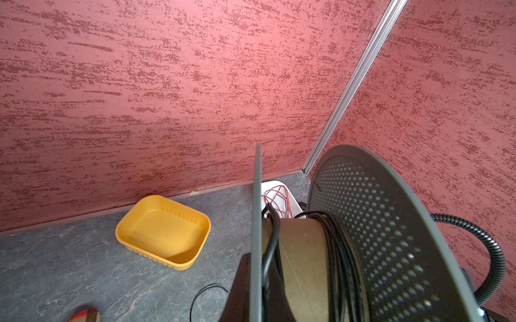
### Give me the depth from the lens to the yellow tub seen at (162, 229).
The camera is 595 mm from the yellow tub seen at (162, 229).

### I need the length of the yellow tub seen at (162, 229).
About 247 mm.

